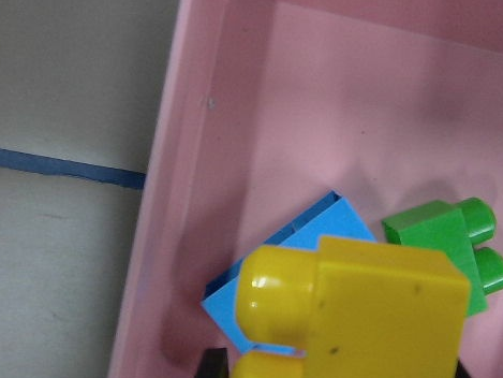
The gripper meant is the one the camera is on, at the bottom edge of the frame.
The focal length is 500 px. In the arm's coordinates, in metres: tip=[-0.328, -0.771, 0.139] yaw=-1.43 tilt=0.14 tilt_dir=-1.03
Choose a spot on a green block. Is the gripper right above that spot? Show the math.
Green block: pixel (453, 241)
Going straight down, the gripper lands at: (333, 367)
Error right in the image ≈ 0.088 m
Error up in the image ≈ 0.021 m
Image right, in the arm's axes = (cos(yaw), sin(yaw)) = (cos(-1.43), sin(-1.43)) = (0.140, -0.990)
Image up, in the arm's axes = (-sin(yaw), cos(yaw)) = (0.990, 0.140)
Move = error right × image right + error up × image up = 0.088 × (0.140, -0.990) + 0.021 × (0.990, 0.140) = (0.033, -0.084) m
Goal = tip + move = (-0.328, -0.771) + (0.033, -0.084) = (-0.295, -0.855) m
Distance to move = √(0.033² + (-0.084)²) = 0.090 m
Lined up (within 0.02 m)? 0.090 ≥ 0.02, so no
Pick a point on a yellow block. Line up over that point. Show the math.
Yellow block: pixel (352, 342)
Going straight down, the gripper lands at: (333, 367)
Error right in the image ≈ -0.003 m
Error up in the image ≈ 0.023 m
Image right, in the arm's axes = (cos(yaw), sin(yaw)) = (cos(-1.43), sin(-1.43)) = (0.140, -0.990)
Image up, in the arm's axes = (-sin(yaw), cos(yaw)) = (0.990, 0.140)
Move = error right × image right + error up × image up = -0.003 × (0.140, -0.990) + 0.023 × (0.990, 0.140) = (0.022, 0.006) m
Goal = tip + move = (-0.328, -0.771) + (0.022, 0.006) = (-0.306, -0.765) m
Distance to move = √(0.022² + 0.006²) = 0.023 m
Lined up already (within 0.02 m)? 0.023 ≥ 0.02, so no
